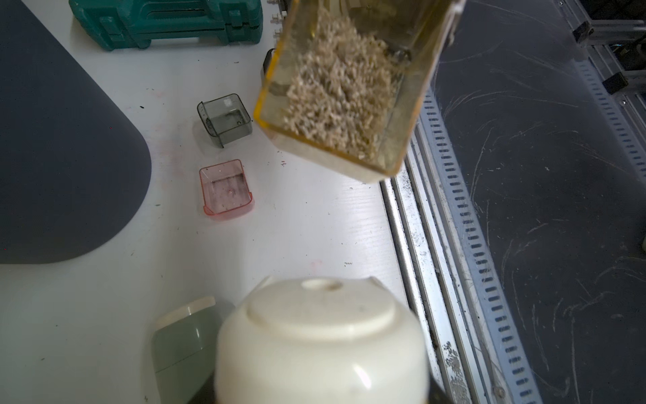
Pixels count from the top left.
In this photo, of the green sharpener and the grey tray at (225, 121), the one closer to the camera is the green sharpener.
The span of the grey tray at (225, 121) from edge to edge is 6.2cm.
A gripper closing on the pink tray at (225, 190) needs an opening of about 5.7cm.
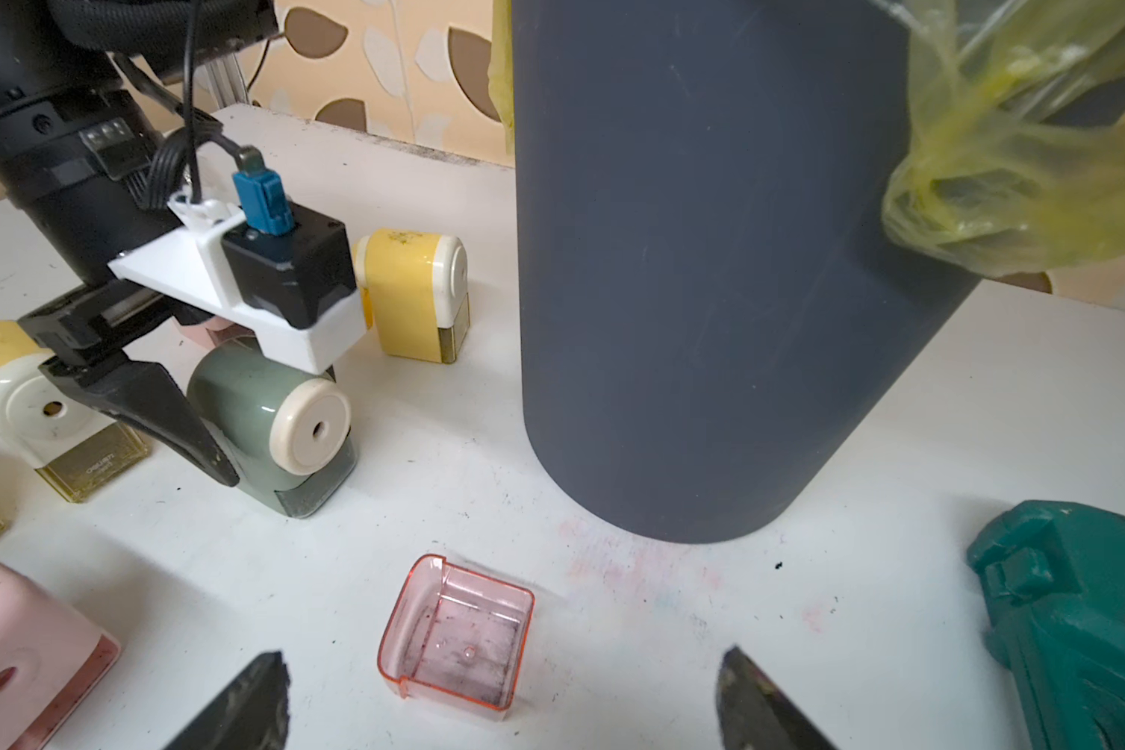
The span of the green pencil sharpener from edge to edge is 6.7cm.
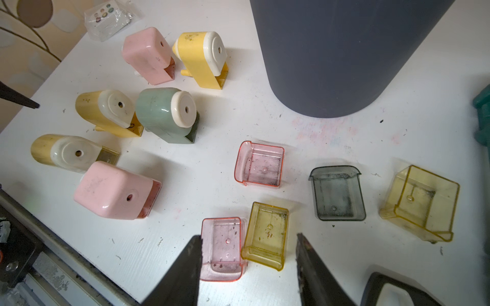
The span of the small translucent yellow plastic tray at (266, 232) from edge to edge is 4.9cm.
